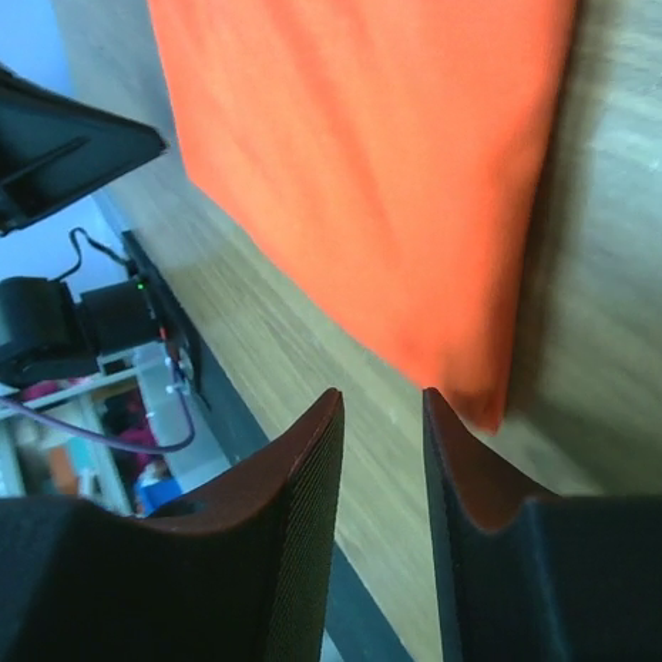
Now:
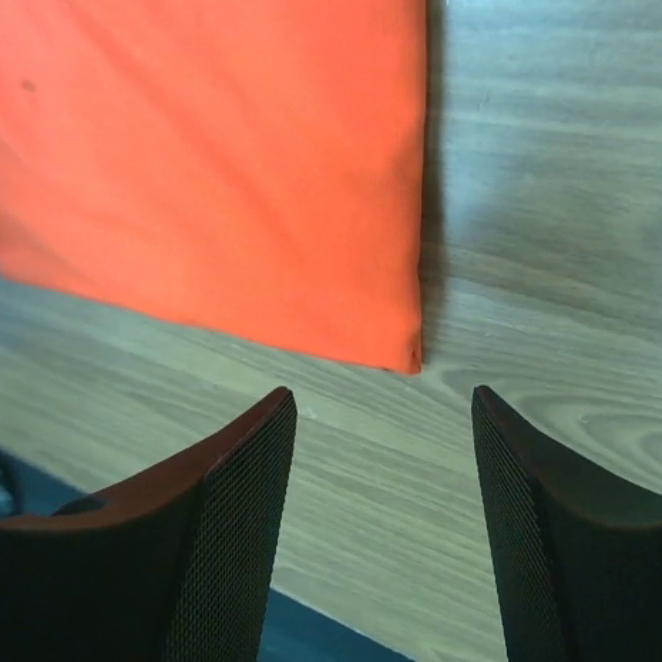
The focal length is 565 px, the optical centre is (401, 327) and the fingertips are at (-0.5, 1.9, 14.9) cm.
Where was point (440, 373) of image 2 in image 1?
[522, 446]
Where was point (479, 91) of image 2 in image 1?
[656, 62]
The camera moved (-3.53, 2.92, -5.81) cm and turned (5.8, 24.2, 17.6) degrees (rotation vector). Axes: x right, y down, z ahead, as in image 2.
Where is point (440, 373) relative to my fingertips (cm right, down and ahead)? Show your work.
Same point in image 1: (522, 446)
Lens distortion: small
Without the rotation = (522, 446) rotated by (-5.8, -24.2, -17.6) degrees = (324, 499)
Parallax in y = 499 - 373 = 126 px
Pixels from centre = 499 - 327 = 172 px
Depth = (focal length · move down - pixels from centre · move ahead) / parallax = (565 · 2.92 - 172 · (-5.81)) / 126 = (1649.8 - (-999.32)) / 126 = 2649.12 / 126 = 21.0 cm
Right of the camera = (x - centre x) · depth / focal length = (440 - 401) · 21.0 / 565 = 1.4 cm
Down from the camera = (y - centre y) · depth / focal length = (373 - 327) · 21.0 / 565 = 1.7 cm
Offset = (right, down, depth) - fingertips = (1.4, 1.7, 21.0) - (-0.5, 1.9, 14.9) = (1.9, -0.2, 6.1) cm
Between the fingers? no
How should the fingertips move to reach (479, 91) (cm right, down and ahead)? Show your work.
Same point in image 1: (656, 62)
Lens distortion: small
Without the rotation = (656, 62) rotated by (-5.8, -24.2, -17.6) degrees = (328, 120)
Parallax in x = 328 - 479 = -151 px
Pixels from centre = 328 - 401 = -73 px
Depth = (focal length · move right - pixels from centre · move ahead) / parallax = (565 · (-3.53) - (-73) · (-5.81)) / (-151) = (-1994.45 - 424.13) / (-151) = -2418.58 / (-151) = 16.0 cm
Right of the camera = (x - centre x) · depth / focal length = (479 - 401) · 16.0 / 565 = 2.2 cm
Down from the camera = (y - centre y) · depth / focal length = (91 - 327) · 16.0 / 565 = -6.7 cm
Offset = (right, down, depth) - fingertips = (2.2, -6.7, 16.0) - (-0.5, 1.9, 14.9) = (2.7, -8.6, 1.1) cm
Between the fingers? no
